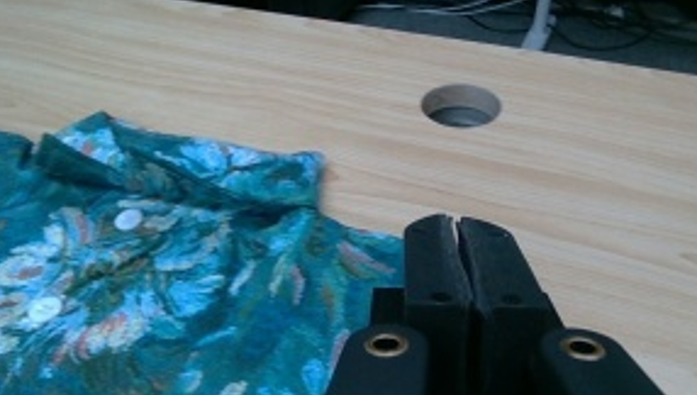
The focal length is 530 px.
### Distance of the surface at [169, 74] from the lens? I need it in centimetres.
38.5 cm

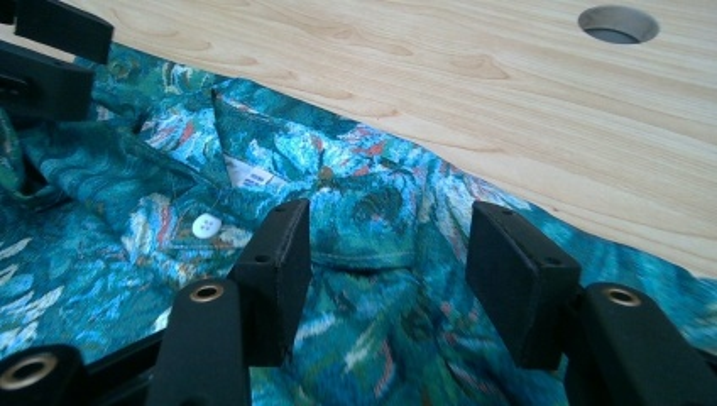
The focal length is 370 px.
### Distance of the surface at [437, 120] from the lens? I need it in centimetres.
21.6 cm

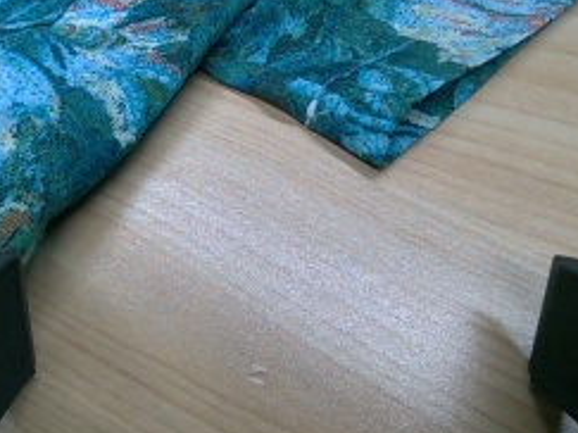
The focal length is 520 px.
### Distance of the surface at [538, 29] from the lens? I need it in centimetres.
14.3 cm

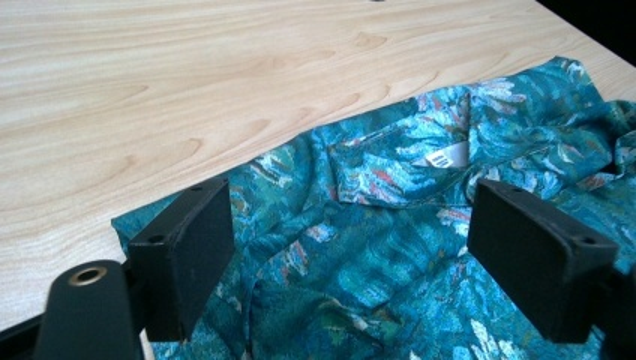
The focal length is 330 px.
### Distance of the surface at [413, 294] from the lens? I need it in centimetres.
18.1 cm

